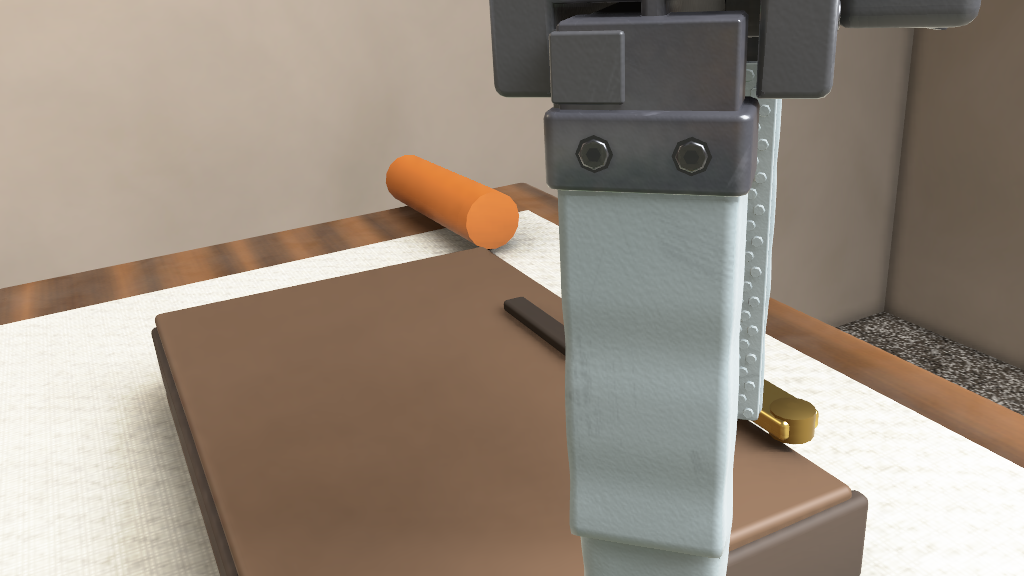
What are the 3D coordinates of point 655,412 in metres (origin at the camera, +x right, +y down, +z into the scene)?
(0.021, 0.019, 0.132)

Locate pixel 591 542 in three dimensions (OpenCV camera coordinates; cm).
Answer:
(1.4, 4.3, 15.0)

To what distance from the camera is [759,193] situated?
222 millimetres

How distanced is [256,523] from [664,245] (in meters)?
0.22

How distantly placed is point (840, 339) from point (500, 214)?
26.3 centimetres

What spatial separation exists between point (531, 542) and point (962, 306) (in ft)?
6.65

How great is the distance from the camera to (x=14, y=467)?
1.419ft

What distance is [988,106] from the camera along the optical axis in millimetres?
1854

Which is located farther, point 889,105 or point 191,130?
point 889,105

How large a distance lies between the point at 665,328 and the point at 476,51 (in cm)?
145.2

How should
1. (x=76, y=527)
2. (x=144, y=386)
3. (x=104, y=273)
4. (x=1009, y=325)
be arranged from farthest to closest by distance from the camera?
1. (x=1009, y=325)
2. (x=104, y=273)
3. (x=144, y=386)
4. (x=76, y=527)

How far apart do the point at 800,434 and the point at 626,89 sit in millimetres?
229

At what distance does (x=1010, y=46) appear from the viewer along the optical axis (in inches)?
70.12

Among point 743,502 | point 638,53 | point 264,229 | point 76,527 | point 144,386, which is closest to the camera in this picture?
point 638,53

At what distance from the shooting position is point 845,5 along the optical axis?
0.475 ft

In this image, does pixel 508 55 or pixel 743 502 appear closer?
pixel 508 55

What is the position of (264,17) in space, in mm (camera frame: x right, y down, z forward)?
(-376, -411, 1344)

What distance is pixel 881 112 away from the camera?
2.01 m

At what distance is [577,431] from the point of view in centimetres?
13.8

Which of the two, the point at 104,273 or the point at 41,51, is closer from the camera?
the point at 104,273

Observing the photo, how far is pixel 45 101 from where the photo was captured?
124.7 centimetres

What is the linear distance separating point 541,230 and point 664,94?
0.59 meters

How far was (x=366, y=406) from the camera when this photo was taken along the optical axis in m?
0.36
